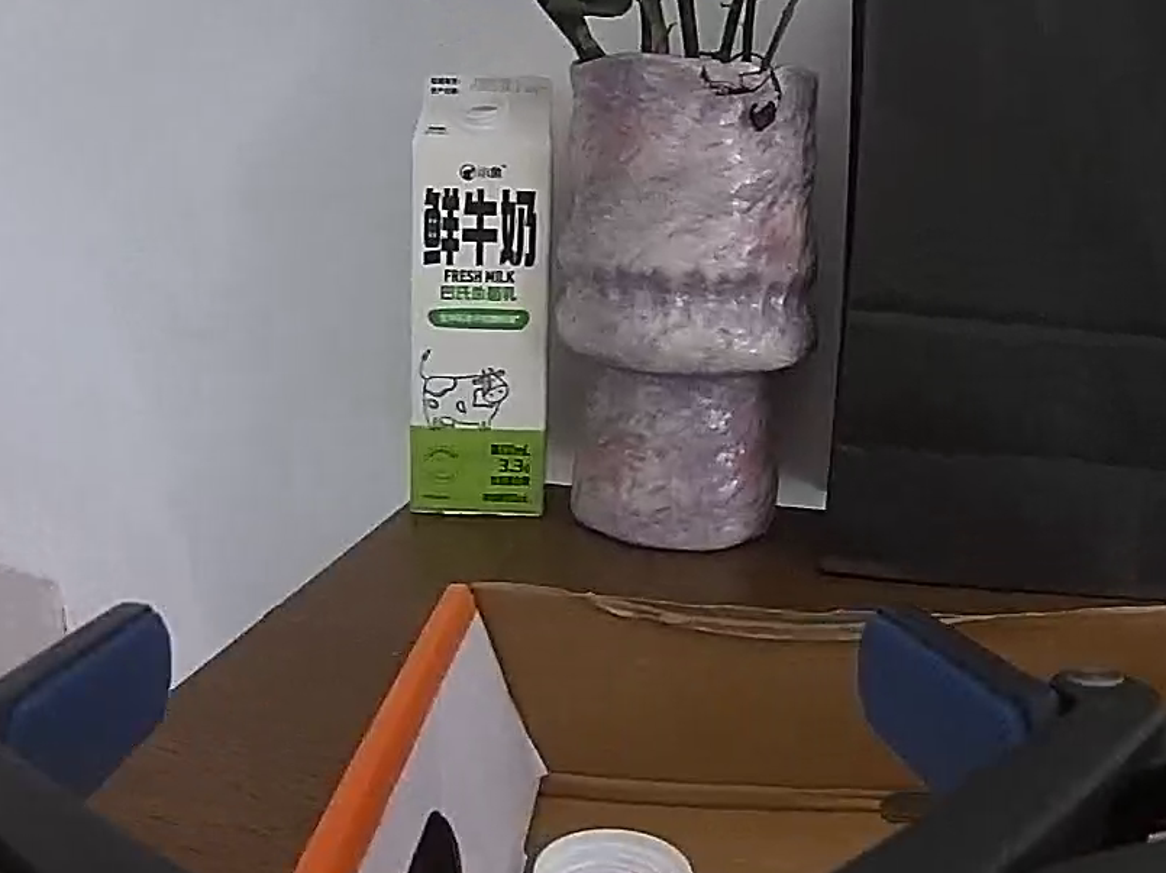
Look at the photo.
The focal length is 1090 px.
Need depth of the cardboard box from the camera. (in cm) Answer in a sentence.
In camera coordinates, the cardboard box has a depth of 31cm.
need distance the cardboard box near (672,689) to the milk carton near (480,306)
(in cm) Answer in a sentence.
Taking depth into account, the cardboard box and the milk carton are 29cm apart.
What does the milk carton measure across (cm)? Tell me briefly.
The milk carton is roughly 7cm across.
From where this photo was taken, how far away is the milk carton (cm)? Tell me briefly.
From the lens, the milk carton is about 56cm away.
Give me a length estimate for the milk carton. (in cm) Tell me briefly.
At its longest, the milk carton measures roughly 23cm.
